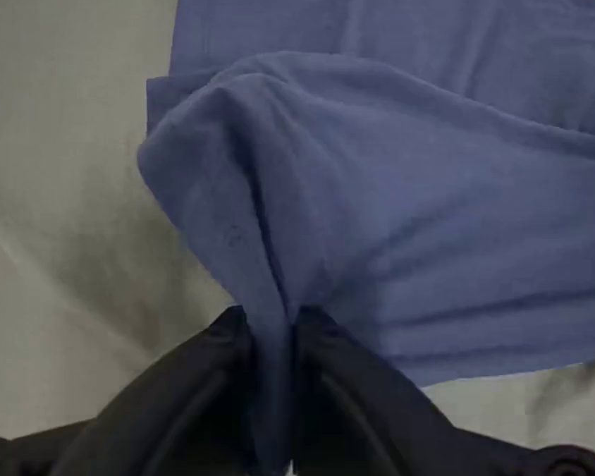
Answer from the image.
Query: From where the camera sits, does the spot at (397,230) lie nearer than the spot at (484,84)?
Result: Yes
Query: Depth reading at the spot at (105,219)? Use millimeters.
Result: Depth: 167mm.
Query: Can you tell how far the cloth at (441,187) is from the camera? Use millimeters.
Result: Roughly 177mm from the viewpoint.
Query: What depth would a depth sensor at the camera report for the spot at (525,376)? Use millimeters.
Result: 173mm.
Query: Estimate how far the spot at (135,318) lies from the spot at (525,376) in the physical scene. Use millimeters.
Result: Around 181mm, point to point.
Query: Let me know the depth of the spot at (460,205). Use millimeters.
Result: It's 179mm away.
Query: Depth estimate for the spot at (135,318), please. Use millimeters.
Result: Roughly 158mm from the viewpoint.
